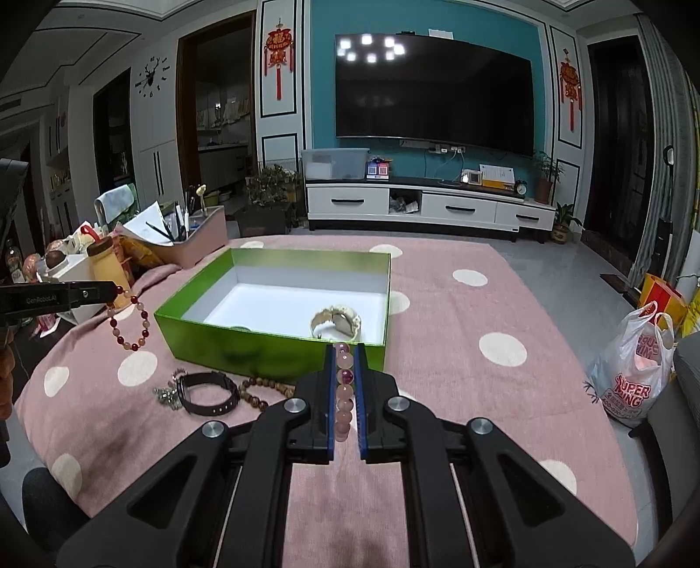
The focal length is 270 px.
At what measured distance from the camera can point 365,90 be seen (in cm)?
168.6

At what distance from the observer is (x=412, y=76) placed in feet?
5.176

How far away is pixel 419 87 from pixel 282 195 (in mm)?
1406

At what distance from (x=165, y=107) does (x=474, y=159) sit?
2990 mm

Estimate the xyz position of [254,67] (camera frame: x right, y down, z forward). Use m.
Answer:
(-0.781, -1.846, 1.638)

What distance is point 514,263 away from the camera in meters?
1.540

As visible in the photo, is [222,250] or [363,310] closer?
[363,310]

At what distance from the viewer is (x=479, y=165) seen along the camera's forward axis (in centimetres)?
188.5

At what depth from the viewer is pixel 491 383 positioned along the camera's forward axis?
0.262m

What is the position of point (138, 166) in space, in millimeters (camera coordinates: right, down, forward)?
(-2368, -1340, 2169)

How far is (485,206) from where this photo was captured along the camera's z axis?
1767 mm

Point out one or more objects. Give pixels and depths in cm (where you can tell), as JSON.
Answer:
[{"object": "pink bead bracelet", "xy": [344, 385]}, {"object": "brown bead bracelet", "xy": [262, 388]}, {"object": "bench", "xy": [481, 393], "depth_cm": 25.3}]

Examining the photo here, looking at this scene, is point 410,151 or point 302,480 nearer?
point 302,480

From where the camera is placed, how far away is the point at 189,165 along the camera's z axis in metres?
2.244

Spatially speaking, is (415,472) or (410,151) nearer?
(415,472)

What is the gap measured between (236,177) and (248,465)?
411.8 cm

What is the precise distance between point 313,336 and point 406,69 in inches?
85.15

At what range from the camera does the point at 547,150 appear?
65.33 inches
